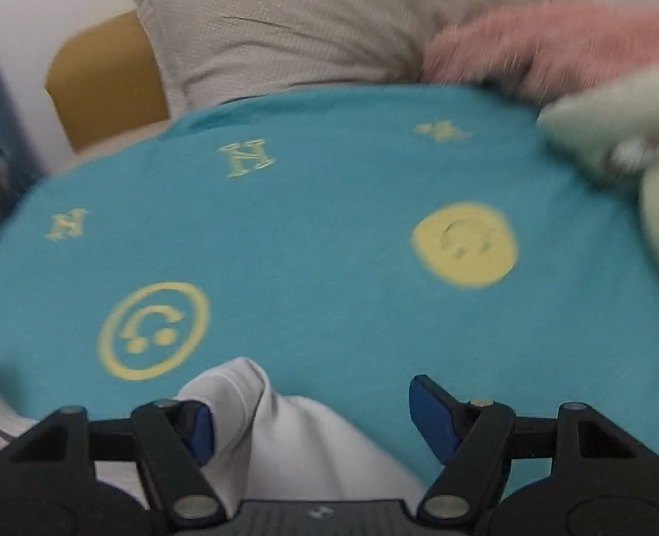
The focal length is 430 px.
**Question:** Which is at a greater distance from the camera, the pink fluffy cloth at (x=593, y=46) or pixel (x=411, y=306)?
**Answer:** the pink fluffy cloth at (x=593, y=46)

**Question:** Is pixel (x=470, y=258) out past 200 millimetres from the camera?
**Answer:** yes

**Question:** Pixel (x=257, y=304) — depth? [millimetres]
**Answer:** ~240 millimetres

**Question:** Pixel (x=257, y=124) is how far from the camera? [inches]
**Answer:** ~16.4 inches

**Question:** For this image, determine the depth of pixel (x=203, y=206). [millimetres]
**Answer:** ~329 millimetres

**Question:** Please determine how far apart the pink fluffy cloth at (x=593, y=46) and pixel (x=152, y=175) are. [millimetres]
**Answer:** ~420 millimetres

